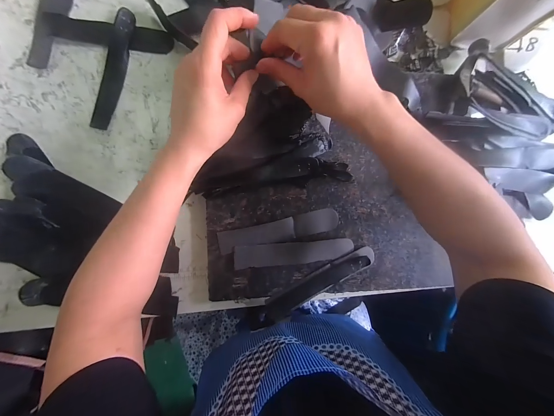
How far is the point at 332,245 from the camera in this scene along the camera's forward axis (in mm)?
378

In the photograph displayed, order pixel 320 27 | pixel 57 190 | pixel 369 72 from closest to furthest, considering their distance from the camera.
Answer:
pixel 320 27
pixel 369 72
pixel 57 190

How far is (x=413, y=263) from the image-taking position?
392 mm

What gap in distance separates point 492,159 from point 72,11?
671mm

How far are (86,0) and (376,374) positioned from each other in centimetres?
62.1

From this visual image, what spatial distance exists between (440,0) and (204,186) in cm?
51.8

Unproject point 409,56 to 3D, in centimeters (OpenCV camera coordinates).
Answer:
(23.1, -26.3, 40.7)

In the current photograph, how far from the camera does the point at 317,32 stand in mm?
198

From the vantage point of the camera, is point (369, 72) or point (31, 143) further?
point (31, 143)

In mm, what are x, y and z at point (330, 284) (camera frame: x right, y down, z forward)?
(85, 122, 374)

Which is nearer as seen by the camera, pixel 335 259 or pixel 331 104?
pixel 331 104

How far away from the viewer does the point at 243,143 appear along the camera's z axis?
31.5 cm

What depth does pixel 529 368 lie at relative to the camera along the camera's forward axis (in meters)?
0.194

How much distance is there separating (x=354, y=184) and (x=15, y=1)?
1.849 feet

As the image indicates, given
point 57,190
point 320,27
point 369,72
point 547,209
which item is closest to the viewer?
point 320,27

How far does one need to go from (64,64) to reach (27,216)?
0.226 m

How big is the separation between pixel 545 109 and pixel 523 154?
0.090m

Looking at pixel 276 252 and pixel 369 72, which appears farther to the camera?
pixel 276 252

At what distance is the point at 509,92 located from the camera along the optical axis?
0.375m

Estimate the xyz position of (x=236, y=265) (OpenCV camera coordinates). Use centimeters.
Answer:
(-6.0, 8.6, 34.9)

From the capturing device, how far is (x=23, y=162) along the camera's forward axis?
12.96 inches

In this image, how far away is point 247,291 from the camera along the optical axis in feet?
1.191

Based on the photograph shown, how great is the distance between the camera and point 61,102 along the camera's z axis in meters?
0.344
